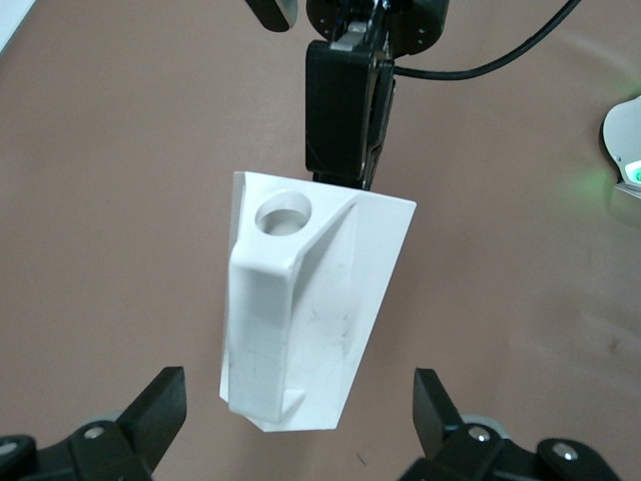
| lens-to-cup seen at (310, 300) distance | 20cm |
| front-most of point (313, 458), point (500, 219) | point (313, 458) |
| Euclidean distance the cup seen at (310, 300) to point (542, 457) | 13cm |
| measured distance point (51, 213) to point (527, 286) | 71cm |
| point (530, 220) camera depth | 65cm |
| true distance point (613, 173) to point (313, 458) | 70cm |
